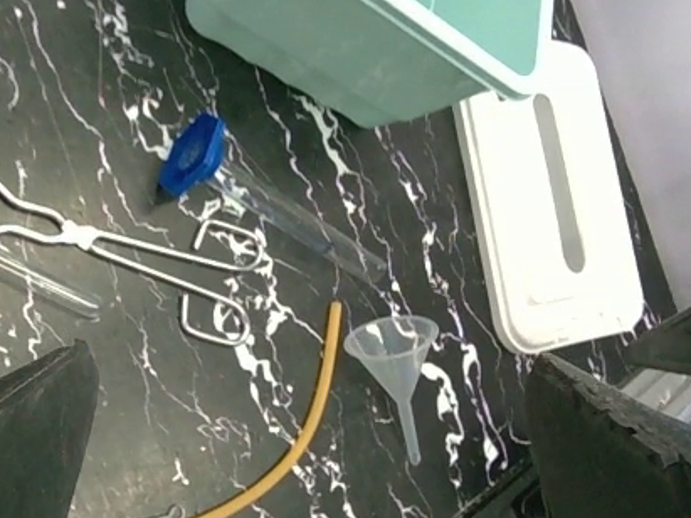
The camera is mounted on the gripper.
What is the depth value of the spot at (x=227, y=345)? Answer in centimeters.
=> approx. 44.8 centimeters
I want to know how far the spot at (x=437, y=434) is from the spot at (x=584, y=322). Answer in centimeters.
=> approx. 20.7 centimeters
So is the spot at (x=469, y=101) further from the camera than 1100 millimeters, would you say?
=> nope
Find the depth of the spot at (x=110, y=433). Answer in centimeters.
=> approx. 39.3 centimeters
